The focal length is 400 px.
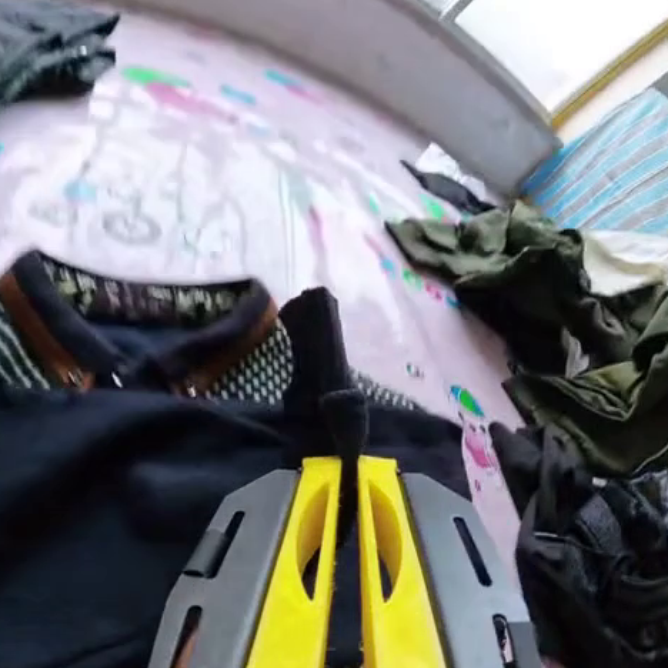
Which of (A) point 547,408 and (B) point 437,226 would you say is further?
(B) point 437,226

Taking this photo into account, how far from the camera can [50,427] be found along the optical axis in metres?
0.198

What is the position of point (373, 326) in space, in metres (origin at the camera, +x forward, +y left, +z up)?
(0.524, -0.050, 0.011)

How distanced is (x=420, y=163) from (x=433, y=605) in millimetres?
1455

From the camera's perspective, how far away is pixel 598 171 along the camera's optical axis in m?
1.710

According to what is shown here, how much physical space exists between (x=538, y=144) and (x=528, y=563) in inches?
88.48

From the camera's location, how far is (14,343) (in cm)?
23.6

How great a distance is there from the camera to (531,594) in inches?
14.46

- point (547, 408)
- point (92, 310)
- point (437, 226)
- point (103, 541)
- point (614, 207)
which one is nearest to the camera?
point (103, 541)

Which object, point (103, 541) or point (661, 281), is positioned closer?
point (103, 541)

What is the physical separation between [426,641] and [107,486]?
207 millimetres

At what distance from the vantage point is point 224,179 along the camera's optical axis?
0.585m

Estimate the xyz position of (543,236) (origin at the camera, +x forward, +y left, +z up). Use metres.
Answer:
(0.801, -0.432, 0.231)

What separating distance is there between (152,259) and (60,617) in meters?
0.342

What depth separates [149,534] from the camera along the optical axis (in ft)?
0.622

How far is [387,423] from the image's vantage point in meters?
0.354

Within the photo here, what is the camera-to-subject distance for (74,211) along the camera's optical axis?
389mm

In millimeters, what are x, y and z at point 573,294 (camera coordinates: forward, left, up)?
(722, -460, 104)

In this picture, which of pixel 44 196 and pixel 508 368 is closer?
pixel 44 196

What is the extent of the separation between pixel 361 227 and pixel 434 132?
152.8cm

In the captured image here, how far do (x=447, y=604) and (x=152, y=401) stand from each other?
21.8cm

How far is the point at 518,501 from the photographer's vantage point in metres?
0.467

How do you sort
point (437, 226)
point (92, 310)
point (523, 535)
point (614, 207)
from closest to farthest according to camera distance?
point (92, 310), point (523, 535), point (437, 226), point (614, 207)
